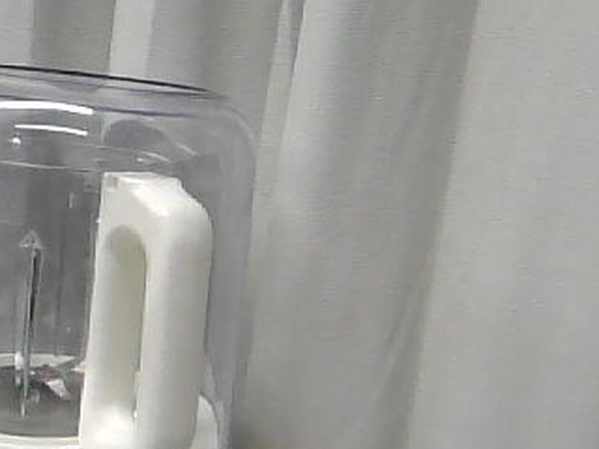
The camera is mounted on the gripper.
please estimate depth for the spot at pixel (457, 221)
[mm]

The camera is 628 mm from the spot at pixel (457, 221).

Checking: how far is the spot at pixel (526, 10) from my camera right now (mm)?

I'd estimate 611 mm.

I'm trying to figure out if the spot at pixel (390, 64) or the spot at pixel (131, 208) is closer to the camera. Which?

Should be the spot at pixel (131, 208).

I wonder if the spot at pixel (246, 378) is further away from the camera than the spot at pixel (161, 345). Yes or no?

yes

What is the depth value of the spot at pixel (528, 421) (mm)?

It's 630 mm away.

